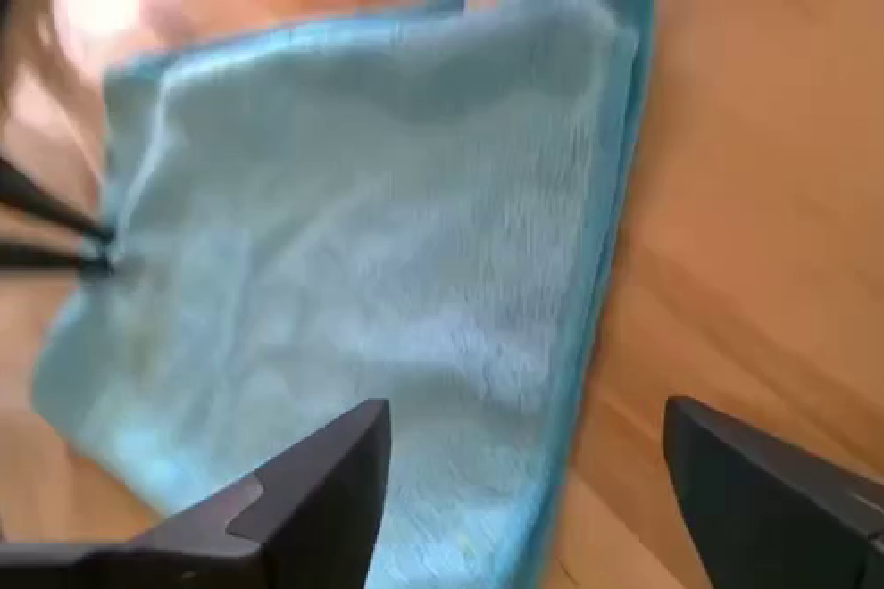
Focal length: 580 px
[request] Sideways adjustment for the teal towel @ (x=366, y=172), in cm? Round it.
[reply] 5 cm to the left.
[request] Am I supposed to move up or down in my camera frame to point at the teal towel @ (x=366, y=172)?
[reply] Up.
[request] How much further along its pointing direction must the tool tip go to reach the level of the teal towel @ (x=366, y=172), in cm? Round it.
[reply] 10 cm.
